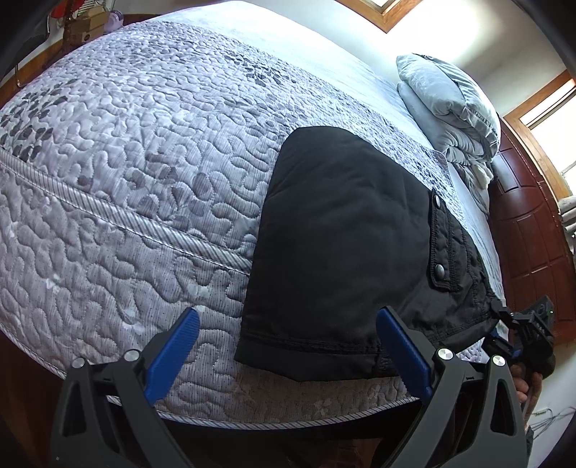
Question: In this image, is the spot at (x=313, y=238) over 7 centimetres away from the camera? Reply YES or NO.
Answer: YES

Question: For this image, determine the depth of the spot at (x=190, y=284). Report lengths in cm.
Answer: 16.1 centimetres

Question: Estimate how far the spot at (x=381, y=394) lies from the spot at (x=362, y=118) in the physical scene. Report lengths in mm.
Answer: 605 millimetres

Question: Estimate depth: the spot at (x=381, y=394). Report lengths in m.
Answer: 0.212 metres

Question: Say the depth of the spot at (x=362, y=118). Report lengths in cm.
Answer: 49.9 centimetres

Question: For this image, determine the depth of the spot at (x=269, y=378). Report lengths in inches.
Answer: 6.3 inches

